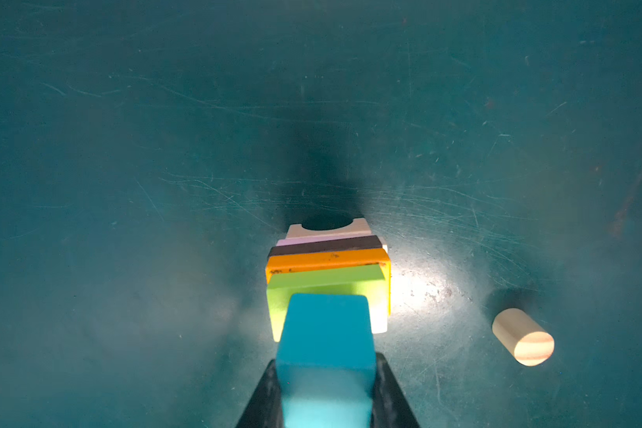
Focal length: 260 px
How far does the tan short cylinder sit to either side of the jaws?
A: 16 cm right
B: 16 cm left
A
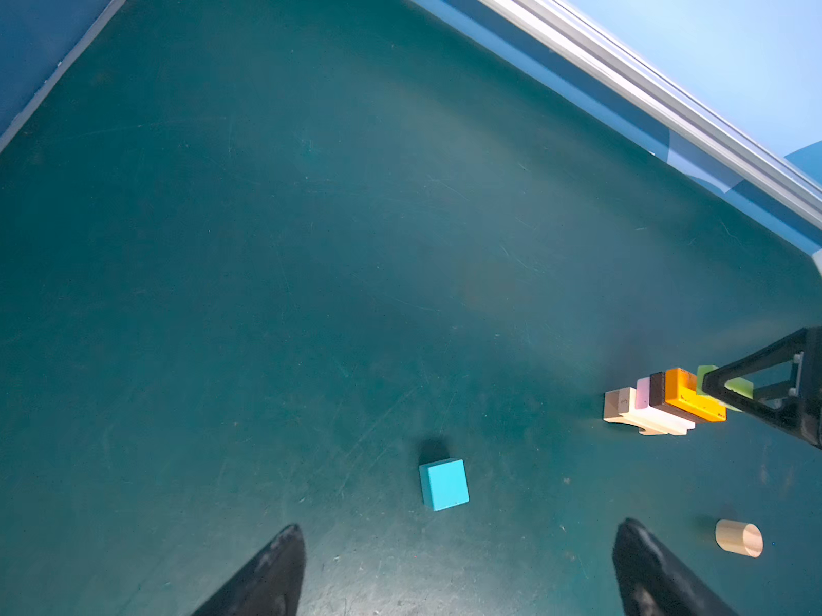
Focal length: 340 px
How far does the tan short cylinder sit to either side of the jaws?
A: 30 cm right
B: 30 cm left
A
